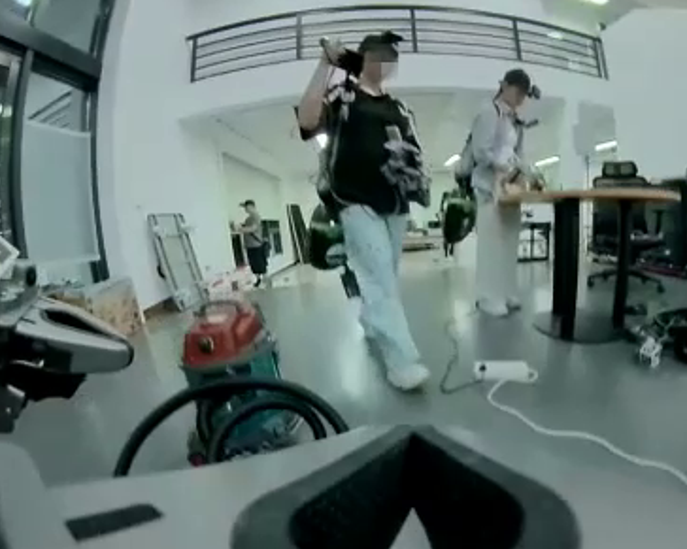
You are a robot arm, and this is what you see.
distance camera pixel (x=391, y=59)
[meters] Answer in a sentence.
Answer:
Pixel (x=391, y=59) is at a depth of 1.07 meters.
Am I right that pixel (x=636, y=265) is closer to the camera than pixel (x=280, y=104), or not?
Answer:
yes
I'd like the distance from the camera to pixel (x=406, y=21). [meters] Answer in a sentence.
Answer:
The camera is separated from pixel (x=406, y=21) by 3.10 meters.
What's the 3D distance pixel (x=280, y=104) to pixel (x=446, y=100)? [meters] Answer in a sentence.
Answer:
The distance from pixel (x=280, y=104) to pixel (x=446, y=100) is 2.27 meters.
How far is pixel (x=391, y=59) located from pixel (x=446, y=93)? [meters] Answer in a sentence.
Answer:
Pixel (x=446, y=93) lies at a distance from pixel (x=391, y=59) of about 2.88 meters.
